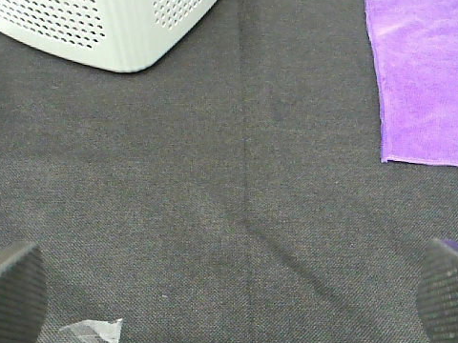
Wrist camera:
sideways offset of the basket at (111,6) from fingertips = 0.107 m left
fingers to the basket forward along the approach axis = 0.356 m
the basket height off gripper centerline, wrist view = 0.043 m up
